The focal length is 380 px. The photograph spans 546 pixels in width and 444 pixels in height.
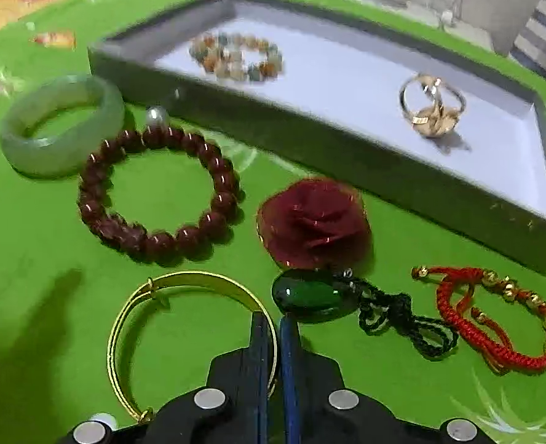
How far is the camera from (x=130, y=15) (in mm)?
325

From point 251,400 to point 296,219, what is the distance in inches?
3.16

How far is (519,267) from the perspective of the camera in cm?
16.3

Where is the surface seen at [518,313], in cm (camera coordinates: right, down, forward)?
(11.4, 4.2, 14.5)

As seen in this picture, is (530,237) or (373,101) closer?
(530,237)

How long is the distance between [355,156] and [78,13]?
1.175ft

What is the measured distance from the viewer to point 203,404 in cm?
7.4

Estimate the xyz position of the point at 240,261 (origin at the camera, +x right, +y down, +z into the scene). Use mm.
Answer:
(-13, 16, 153)

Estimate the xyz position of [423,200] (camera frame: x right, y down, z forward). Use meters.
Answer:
(0.071, -0.010, 0.170)

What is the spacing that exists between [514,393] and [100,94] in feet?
0.870

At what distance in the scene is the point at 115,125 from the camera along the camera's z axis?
0.188 meters

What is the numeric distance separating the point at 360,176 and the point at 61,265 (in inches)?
5.59

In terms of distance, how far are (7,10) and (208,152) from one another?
1265 millimetres

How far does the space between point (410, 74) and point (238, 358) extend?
0.882 feet

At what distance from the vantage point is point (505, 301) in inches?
5.88

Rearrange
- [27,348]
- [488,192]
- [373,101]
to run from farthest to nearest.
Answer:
[373,101] > [488,192] > [27,348]

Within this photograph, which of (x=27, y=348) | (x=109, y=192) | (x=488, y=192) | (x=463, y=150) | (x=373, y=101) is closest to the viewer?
(x=27, y=348)

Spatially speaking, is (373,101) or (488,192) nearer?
(488,192)

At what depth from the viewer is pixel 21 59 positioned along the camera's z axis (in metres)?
0.260

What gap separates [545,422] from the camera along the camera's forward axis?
112 mm

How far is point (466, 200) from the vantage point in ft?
0.517

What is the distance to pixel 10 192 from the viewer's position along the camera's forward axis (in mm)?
164

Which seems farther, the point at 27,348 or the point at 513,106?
the point at 513,106
